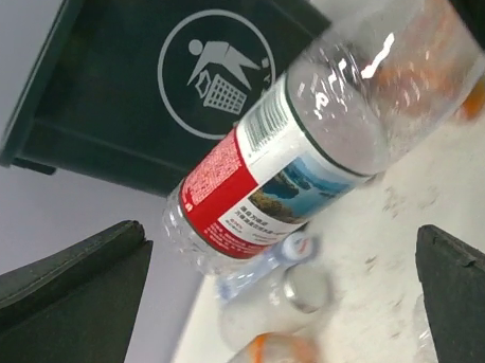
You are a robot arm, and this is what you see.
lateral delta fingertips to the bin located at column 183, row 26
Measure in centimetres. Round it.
11 left
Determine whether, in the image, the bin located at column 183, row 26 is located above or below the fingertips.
above
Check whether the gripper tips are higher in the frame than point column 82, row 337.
yes
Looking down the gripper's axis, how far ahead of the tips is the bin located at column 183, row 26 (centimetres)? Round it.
31
